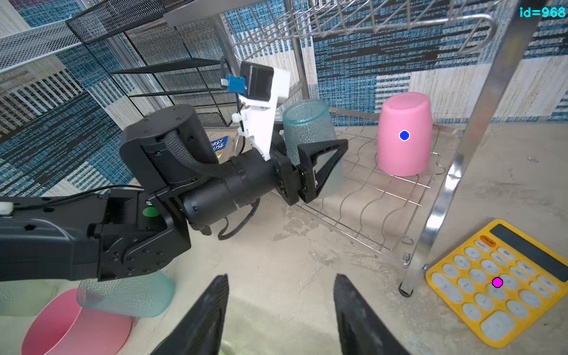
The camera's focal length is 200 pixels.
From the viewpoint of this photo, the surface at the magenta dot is 242 millimeters away.
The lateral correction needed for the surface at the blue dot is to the right.
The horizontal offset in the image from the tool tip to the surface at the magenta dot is 266 millimeters to the right.
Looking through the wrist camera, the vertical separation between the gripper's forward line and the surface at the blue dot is 6 millimeters up.
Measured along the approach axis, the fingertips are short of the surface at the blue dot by 216 millimeters.
